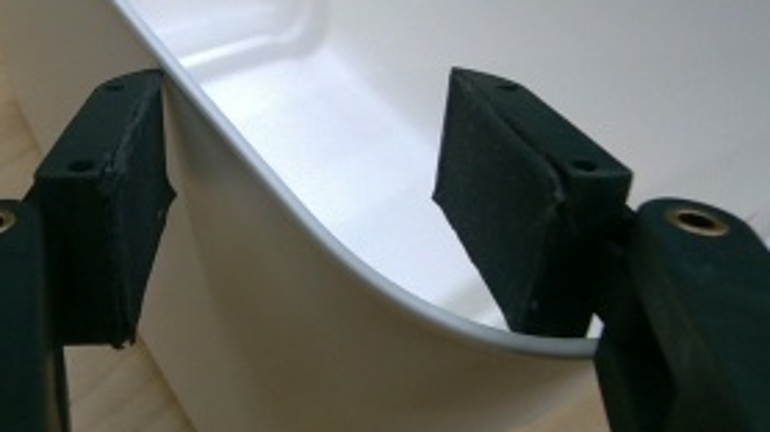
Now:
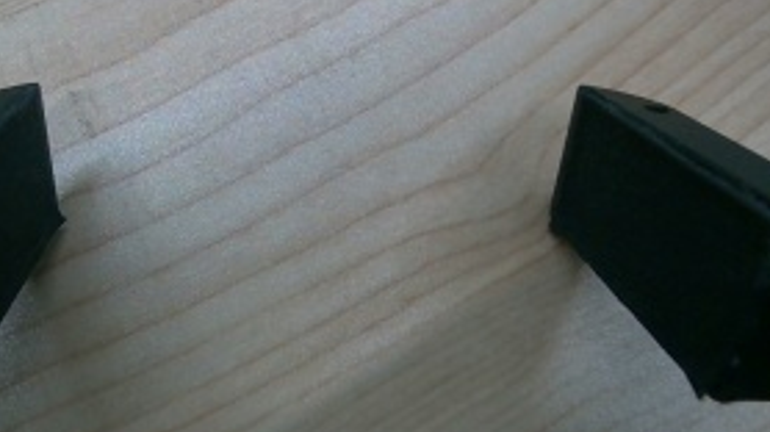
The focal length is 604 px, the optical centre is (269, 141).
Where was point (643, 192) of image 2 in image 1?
on the gripper
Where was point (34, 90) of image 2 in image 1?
on the gripper
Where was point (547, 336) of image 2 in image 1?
out of view
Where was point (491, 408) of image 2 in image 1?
out of view
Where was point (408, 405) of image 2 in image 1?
out of view
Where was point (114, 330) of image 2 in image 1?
out of view
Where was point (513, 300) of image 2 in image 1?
out of view
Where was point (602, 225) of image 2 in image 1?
on the gripper
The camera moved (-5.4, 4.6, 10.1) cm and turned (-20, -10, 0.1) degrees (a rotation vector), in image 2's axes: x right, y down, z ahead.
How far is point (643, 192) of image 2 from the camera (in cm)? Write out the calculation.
Match in image 1: it moves with the camera, so can't triangulate
Depth by eye ~ 7.7 cm
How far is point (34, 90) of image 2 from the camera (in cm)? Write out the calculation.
Match in image 1: it moves with the camera, so can't triangulate
Depth by eye ~ 8.8 cm
